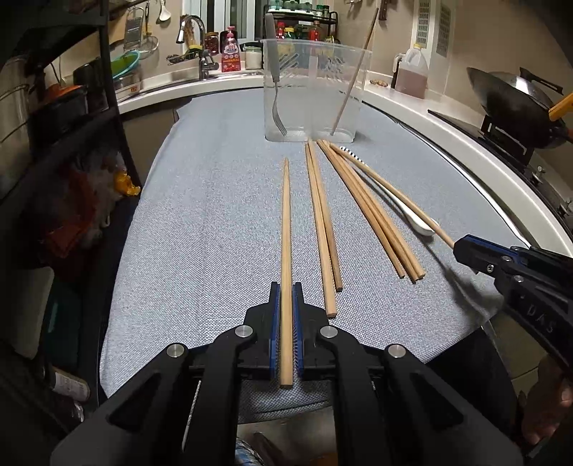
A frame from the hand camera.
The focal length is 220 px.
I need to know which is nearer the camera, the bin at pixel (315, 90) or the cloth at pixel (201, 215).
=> the cloth
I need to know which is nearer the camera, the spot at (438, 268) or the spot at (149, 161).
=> the spot at (438, 268)
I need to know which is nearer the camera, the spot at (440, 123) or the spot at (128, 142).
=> the spot at (440, 123)
